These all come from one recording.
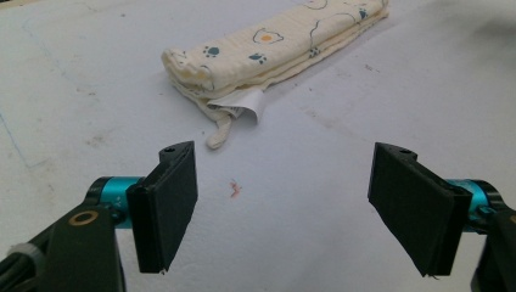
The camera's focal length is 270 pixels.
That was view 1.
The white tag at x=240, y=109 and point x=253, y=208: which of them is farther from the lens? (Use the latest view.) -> the white tag at x=240, y=109
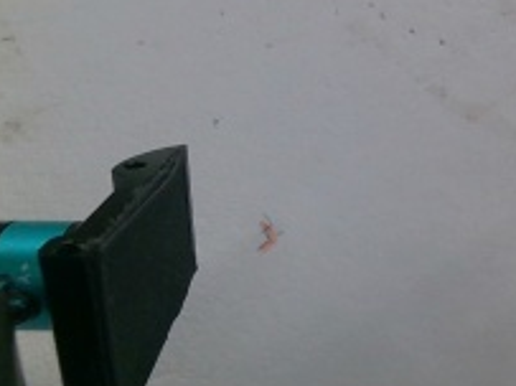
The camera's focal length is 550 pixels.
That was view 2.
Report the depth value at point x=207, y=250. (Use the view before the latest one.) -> 14.5 centimeters
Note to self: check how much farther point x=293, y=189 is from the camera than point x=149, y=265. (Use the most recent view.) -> 10.4 centimeters
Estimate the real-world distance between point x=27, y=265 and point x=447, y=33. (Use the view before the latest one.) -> 42.0 centimeters
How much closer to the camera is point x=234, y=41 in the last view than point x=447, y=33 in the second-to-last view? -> 8.3 centimeters
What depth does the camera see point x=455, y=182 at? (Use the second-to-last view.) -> 7.7 centimeters
